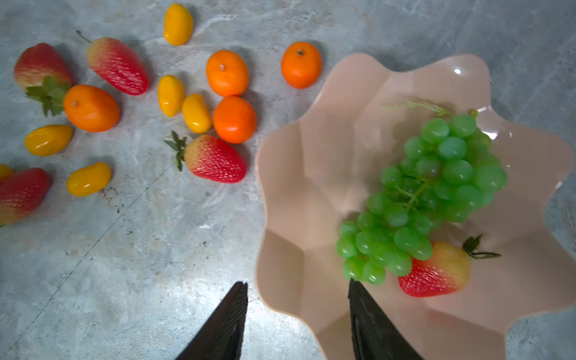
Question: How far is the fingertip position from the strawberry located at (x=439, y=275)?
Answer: About 5.7 inches.

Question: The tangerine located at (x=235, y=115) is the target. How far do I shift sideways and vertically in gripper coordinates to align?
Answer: Left 2.3 inches, up 2.0 inches.

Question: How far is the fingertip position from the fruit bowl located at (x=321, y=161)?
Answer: About 4.9 inches.

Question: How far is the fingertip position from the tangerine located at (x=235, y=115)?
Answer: About 6.2 inches.

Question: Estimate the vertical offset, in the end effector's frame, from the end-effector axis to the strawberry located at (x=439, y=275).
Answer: Down 2.2 inches.

